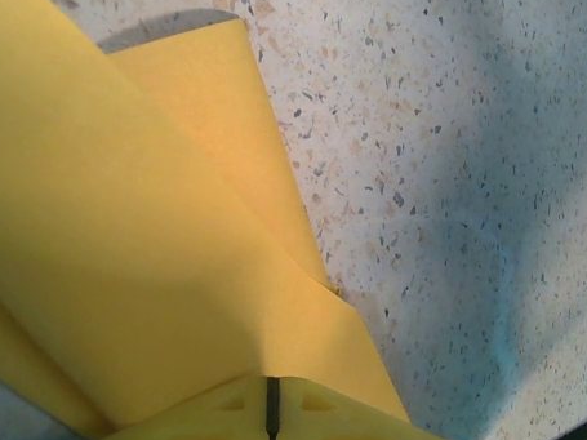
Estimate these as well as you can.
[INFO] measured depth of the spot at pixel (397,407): 0.131 meters
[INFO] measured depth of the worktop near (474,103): 0.162 meters
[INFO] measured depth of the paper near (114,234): 0.074 meters
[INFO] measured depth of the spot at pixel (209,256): 0.086 meters
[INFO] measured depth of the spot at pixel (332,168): 0.113 meters
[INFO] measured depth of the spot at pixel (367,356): 0.121 meters
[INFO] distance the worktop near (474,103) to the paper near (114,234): 0.128 meters
